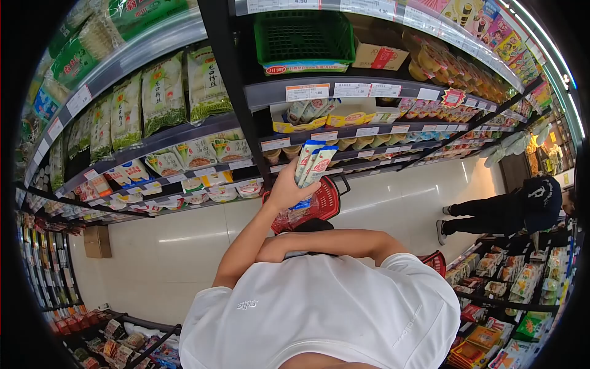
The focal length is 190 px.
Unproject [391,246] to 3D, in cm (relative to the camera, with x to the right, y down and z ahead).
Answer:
(20.6, 13.9, 38.1)

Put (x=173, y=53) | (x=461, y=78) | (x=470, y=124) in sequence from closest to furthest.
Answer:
(x=173, y=53)
(x=461, y=78)
(x=470, y=124)

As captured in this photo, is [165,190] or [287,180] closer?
[287,180]

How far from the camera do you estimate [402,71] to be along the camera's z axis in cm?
40.0

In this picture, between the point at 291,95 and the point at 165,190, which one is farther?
the point at 165,190

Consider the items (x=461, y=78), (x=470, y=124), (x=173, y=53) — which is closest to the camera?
(x=173, y=53)

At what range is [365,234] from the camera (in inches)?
15.96

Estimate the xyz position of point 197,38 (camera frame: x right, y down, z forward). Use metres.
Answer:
(-0.136, -0.192, 0.161)

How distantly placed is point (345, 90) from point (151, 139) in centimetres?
50.8

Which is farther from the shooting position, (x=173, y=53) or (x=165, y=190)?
(x=165, y=190)

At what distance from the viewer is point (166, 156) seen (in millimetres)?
547

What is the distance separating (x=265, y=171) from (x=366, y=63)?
59.5 cm

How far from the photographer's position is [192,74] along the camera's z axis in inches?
13.96

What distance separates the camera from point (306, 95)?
0.376 meters

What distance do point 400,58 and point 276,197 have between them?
1.513 feet

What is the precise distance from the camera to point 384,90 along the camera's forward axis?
39.1cm

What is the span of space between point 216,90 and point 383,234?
1.710 ft

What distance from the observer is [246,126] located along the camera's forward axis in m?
0.430

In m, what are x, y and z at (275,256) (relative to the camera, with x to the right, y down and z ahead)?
(-0.064, 0.171, 0.431)

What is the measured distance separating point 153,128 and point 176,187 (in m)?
0.574

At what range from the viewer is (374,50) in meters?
0.326

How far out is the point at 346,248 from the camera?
0.412 m

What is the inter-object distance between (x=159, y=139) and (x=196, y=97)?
0.154 m
